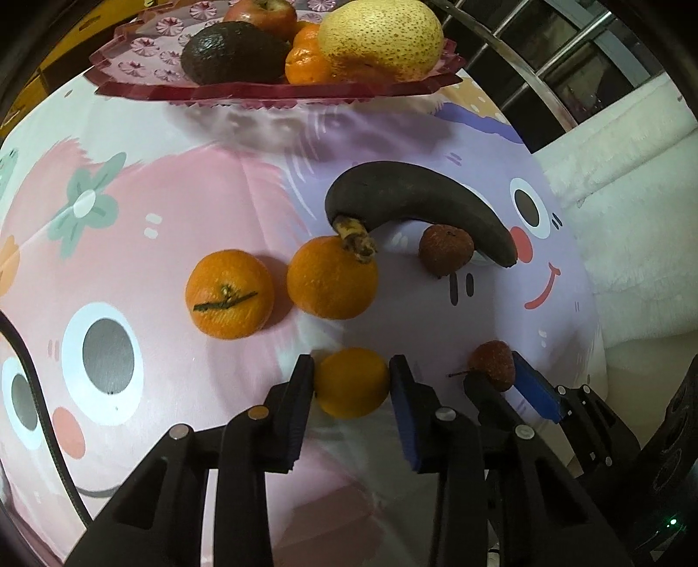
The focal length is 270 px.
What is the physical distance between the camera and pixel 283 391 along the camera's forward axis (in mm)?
100

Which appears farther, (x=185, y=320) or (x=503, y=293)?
(x=503, y=293)

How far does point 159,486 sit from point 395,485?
0.423 feet

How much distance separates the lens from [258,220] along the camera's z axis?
0.447ft

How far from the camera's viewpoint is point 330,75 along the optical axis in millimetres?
126

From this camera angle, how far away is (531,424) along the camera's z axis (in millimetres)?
166

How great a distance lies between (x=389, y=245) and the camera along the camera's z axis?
15.5 centimetres

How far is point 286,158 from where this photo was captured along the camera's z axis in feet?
0.48

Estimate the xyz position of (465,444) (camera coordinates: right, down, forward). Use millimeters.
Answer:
(33, 41, 62)

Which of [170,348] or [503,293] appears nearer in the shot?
[170,348]

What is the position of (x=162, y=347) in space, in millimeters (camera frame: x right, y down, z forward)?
(-93, 26, 110)

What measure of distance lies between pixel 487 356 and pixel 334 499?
120mm

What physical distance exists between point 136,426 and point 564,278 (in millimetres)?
364

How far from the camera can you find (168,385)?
107 mm

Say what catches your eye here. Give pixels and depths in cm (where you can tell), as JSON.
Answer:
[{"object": "small orange", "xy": [351, 383], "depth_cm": 10.6}, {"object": "pink plate", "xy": [143, 65]}, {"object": "yellow pear", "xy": [379, 37]}, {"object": "blackened banana", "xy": [419, 196], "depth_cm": 13.4}, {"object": "avocado", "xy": [233, 53]}]

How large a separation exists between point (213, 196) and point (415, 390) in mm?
141

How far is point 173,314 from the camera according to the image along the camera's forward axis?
115 mm
